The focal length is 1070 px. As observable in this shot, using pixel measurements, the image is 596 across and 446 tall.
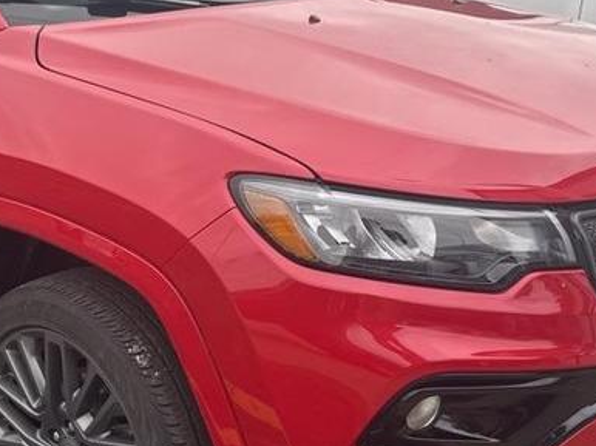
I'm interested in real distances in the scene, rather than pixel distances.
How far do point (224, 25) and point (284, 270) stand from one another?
819mm

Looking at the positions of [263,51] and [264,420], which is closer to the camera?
[264,420]

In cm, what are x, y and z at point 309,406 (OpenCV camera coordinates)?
(2, 32, 189)

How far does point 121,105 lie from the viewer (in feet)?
7.02

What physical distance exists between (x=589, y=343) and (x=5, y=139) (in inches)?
49.4

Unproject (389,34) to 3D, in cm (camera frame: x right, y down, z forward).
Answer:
(21, -44, 256)

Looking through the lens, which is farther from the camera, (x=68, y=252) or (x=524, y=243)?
(x=68, y=252)

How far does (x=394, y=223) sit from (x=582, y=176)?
35 cm

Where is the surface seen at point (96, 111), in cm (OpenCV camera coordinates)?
(-41, -23, 217)

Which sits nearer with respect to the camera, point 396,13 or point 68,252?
point 68,252

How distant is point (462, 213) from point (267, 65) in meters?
0.57

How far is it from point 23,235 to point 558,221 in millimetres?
1227

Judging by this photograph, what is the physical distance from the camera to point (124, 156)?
2.08 m

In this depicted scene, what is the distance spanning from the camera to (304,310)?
1.86 m

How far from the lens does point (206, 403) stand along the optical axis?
2025mm

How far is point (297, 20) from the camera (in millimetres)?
2594

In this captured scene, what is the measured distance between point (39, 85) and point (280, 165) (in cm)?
67

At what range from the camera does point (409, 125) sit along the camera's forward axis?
1995mm

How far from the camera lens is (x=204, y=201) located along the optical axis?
1.96 m

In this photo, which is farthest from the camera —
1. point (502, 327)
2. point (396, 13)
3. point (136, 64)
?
point (396, 13)

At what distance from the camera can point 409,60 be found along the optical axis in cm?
235

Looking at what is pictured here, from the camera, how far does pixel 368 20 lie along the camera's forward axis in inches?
106

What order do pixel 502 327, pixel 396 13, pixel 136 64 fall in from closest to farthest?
pixel 502 327 → pixel 136 64 → pixel 396 13
